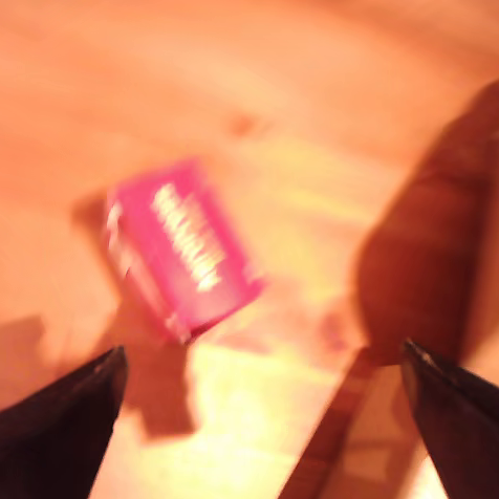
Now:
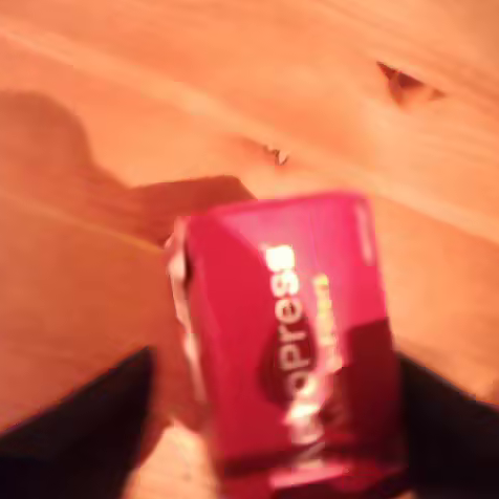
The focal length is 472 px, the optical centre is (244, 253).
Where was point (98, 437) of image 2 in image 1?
on the gripper
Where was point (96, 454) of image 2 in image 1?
on the gripper
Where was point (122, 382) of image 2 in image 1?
on the gripper
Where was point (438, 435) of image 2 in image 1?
on the gripper
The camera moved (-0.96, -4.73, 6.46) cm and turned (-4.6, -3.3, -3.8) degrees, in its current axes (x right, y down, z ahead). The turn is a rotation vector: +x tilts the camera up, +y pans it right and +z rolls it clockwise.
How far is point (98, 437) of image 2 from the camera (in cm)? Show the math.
Same point in image 1: it moves with the camera, so can't triangulate
Estimated depth ~ 9.2 cm
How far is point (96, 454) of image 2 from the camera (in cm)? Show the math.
Same point in image 1: it moves with the camera, so can't triangulate
Estimated depth ~ 9.2 cm
